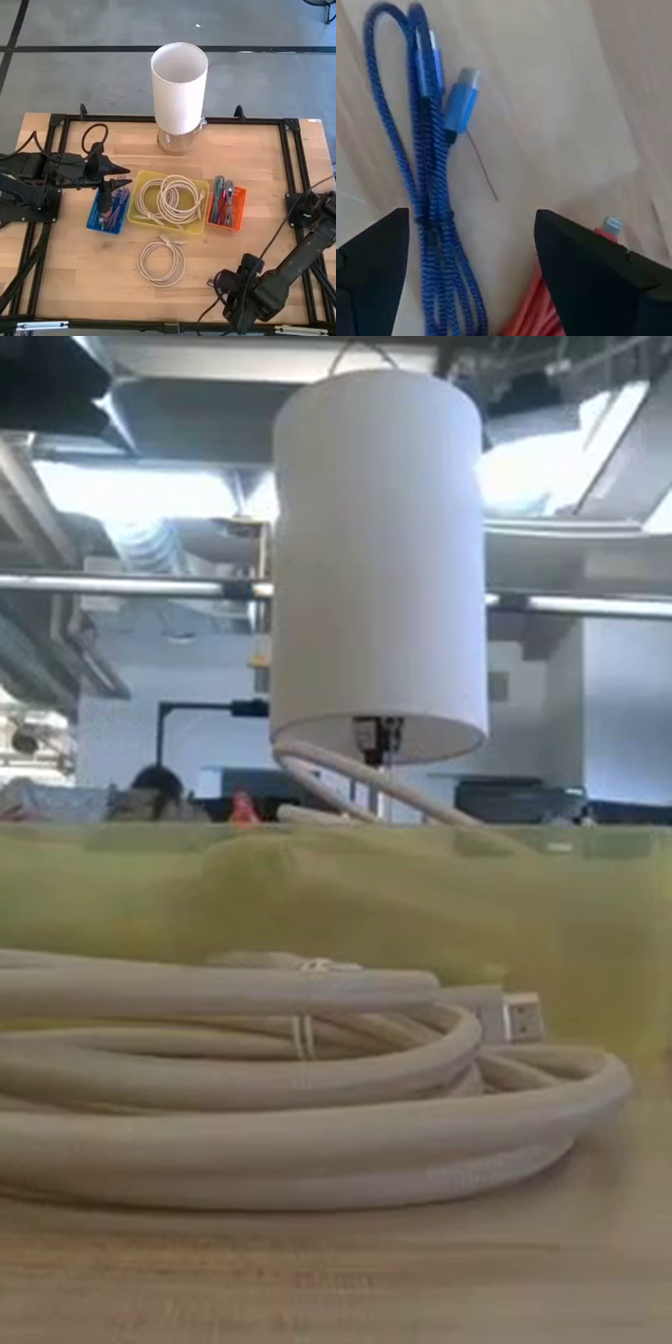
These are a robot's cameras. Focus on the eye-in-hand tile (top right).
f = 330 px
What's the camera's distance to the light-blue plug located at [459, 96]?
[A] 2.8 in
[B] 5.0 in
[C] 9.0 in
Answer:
[B] 5.0 in
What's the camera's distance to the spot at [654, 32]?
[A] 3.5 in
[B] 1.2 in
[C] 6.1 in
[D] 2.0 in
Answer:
[C] 6.1 in
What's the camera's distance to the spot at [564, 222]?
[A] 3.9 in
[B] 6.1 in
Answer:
[A] 3.9 in
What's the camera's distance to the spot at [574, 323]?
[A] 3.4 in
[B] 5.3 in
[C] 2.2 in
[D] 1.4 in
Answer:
[A] 3.4 in
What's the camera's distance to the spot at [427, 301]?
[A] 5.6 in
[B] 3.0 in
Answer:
[A] 5.6 in
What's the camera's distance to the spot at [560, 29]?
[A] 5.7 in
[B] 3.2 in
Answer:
[A] 5.7 in
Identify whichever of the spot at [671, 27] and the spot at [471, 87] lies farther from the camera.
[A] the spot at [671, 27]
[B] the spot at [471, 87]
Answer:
[A] the spot at [671, 27]
